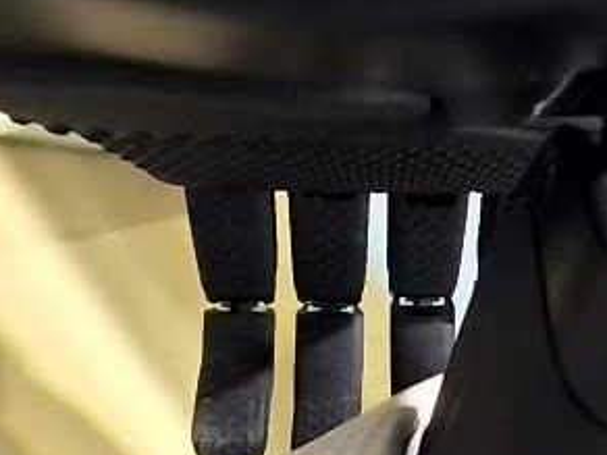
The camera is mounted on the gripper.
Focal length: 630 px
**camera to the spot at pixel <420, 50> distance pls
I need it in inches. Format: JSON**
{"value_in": 2.1}

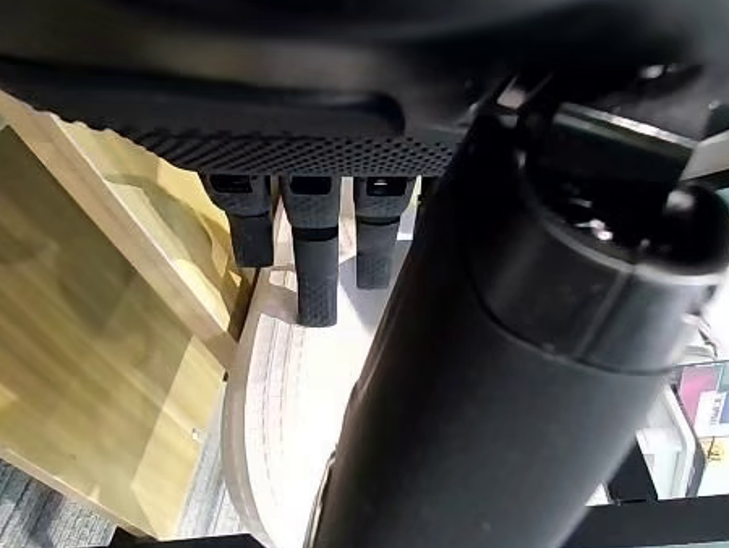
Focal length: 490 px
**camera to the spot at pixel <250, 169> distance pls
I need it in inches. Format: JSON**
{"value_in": 3.8}

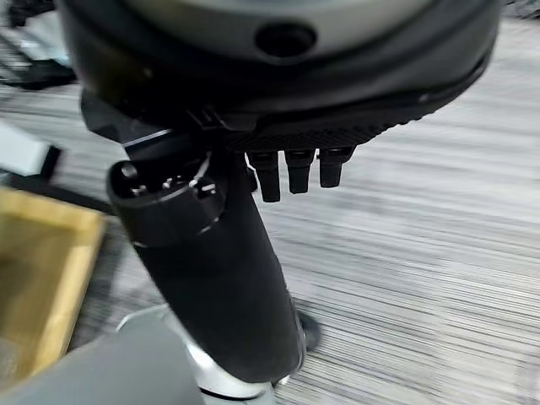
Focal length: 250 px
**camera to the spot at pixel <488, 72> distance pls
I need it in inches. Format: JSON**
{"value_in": 17.5}

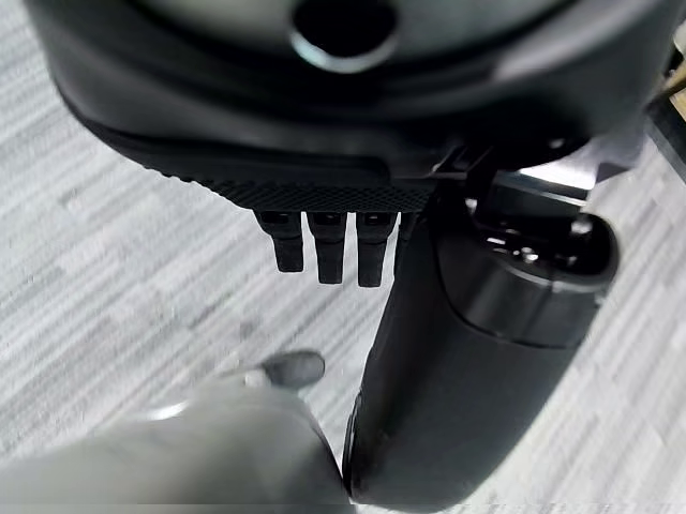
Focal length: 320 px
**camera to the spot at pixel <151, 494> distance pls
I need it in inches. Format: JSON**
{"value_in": 4.7}

